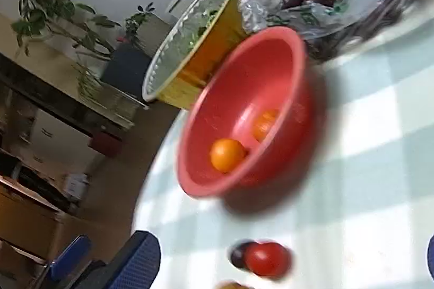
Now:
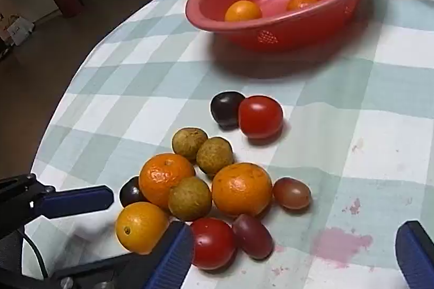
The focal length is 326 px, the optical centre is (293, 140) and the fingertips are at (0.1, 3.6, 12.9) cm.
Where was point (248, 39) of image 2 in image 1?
[235, 186]
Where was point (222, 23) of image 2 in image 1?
[207, 186]
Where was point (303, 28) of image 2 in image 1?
[272, 156]
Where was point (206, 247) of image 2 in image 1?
out of view
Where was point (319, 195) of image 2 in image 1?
out of view
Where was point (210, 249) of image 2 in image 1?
out of view
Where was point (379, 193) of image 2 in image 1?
out of view
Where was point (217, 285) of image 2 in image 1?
out of view
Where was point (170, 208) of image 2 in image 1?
out of view
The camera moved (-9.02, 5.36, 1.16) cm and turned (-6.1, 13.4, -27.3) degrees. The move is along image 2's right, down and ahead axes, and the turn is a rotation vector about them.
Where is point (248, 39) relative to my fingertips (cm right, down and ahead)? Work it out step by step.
Match in image 1: (235, 186)
Lens distortion: small
Corrected for the turn = (235, 186) rotated by (6.1, -13.4, 27.3) degrees = (147, 102)
Parallax in x = 147 - 248 = -101 px
Pixels from centre = 147 - 293 = -146 px
Depth = (focal length × move right - pixels from centre × move ahead) / parallax = (326 × (-9.02) - (-146) × 1.16) / (-101) = (-2940.52 - (-169.36)) / (-101) = -2771.16 / (-101) = 27.4 cm
Right of the camera ≈ -3.9 cm
Down from the camera ≈ -8.9 cm
From the fingertips = (right, down, depth) - fingertips = (-3.9, -8.9, 27.4) - (0.1, 3.6, 12.9) = (-4.0, -12.5, 14.5) cm
Between the fingers? no
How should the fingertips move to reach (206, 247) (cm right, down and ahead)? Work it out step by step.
Match in image 1: out of view, so can't triangulate
Estimated depth ≈ 17.0 cm
Right of the camera ≈ -4.8 cm
Down from the camera ≈ 5.9 cm
From the fingertips = (right, down, depth) - fingertips = (-4.8, 5.9, 17.0) - (0.1, 3.6, 12.9) = (-4.9, 2.3, 4.1) cm
Between the fingers? no
